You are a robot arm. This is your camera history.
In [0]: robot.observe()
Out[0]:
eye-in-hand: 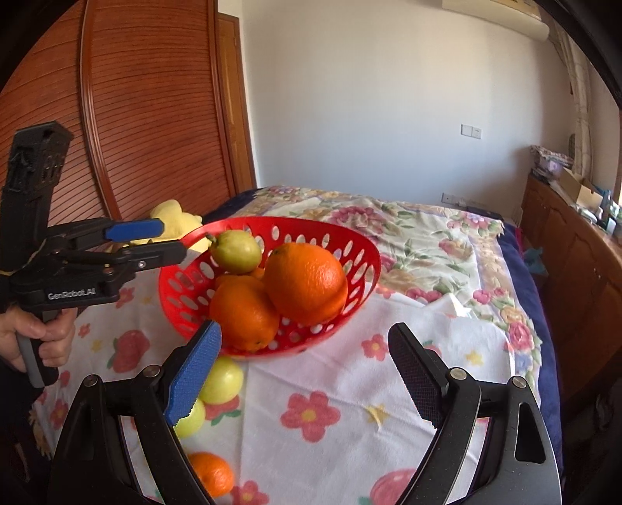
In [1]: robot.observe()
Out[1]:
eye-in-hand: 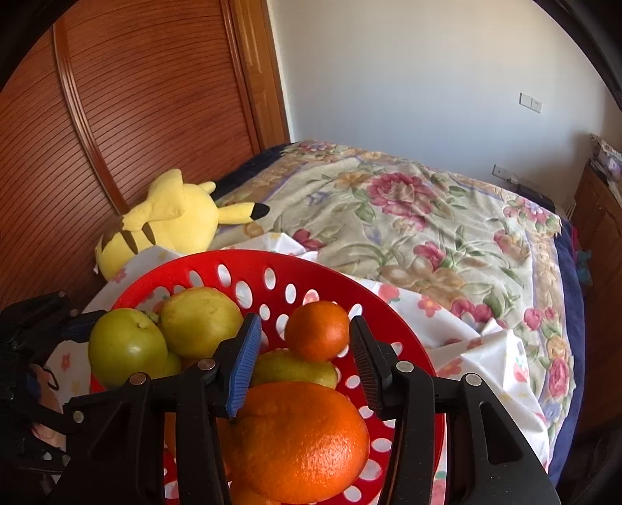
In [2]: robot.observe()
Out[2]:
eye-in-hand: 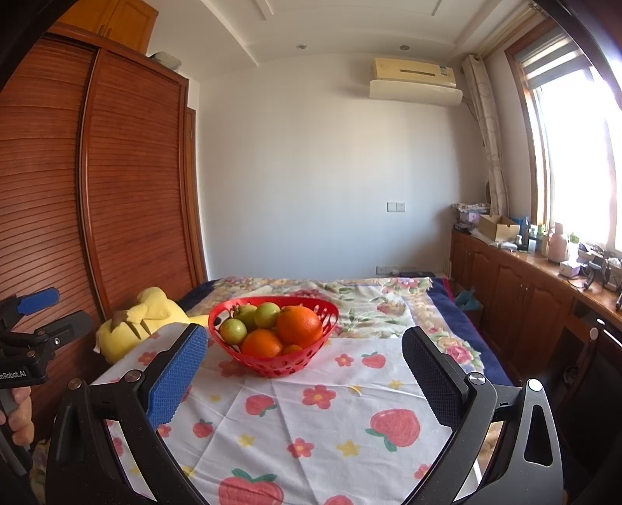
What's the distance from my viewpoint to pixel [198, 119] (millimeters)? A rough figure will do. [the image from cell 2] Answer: approx. 2093 mm
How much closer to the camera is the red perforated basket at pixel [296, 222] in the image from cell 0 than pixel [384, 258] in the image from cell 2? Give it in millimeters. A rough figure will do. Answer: 1855 mm
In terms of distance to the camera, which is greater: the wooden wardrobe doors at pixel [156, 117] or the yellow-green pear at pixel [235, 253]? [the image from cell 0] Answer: the wooden wardrobe doors
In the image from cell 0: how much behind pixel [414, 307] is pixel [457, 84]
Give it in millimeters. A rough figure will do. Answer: approx. 847 mm
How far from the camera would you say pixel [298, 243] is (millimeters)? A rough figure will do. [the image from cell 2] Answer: approx. 2301 mm
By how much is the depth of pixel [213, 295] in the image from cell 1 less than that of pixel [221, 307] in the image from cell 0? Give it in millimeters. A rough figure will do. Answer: 60 mm
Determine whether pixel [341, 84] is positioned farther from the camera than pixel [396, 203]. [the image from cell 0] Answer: yes
